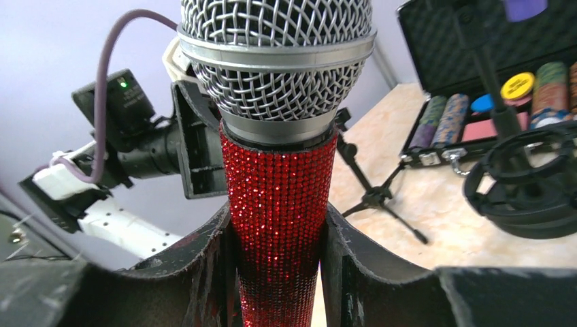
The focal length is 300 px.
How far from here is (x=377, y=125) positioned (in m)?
0.806

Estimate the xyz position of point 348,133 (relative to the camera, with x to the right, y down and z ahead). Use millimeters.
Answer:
(177, -97, 882)

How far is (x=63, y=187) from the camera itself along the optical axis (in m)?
0.458

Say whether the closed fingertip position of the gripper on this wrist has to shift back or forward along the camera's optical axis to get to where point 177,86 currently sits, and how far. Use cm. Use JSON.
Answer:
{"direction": "forward", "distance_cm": 9.3}

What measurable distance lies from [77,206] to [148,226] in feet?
0.405

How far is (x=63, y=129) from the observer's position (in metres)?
0.666

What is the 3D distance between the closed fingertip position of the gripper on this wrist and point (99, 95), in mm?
231

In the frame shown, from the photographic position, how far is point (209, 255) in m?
0.083

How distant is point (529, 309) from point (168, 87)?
81.3cm

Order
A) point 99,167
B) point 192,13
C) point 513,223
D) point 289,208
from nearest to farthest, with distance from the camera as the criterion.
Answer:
1. point 192,13
2. point 289,208
3. point 99,167
4. point 513,223

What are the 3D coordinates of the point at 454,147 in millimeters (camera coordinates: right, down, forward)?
(276, -30, 485)

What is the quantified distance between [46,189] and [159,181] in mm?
306

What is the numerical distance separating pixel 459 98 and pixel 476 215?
0.898 ft

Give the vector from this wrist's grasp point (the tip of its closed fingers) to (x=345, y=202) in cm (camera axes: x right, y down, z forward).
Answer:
(12.4, 5.7, 46.9)

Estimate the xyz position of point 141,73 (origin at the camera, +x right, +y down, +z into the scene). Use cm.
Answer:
(-36.0, -22.5, 71.3)

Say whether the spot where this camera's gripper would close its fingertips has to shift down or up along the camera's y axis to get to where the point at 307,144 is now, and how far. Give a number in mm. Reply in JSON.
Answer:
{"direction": "up", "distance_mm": 27}

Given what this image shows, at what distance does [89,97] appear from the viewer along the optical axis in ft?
0.930

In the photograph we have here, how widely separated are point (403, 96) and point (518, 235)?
0.578m

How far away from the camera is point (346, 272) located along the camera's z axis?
75 millimetres

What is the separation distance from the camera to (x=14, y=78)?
617mm

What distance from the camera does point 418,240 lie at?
0.432 meters

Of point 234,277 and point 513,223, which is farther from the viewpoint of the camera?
point 513,223

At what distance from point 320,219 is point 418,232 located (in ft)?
1.229

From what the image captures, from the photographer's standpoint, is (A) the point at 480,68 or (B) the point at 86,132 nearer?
(A) the point at 480,68

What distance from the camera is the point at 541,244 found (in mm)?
330

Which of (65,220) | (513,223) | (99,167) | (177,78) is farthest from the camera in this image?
(65,220)
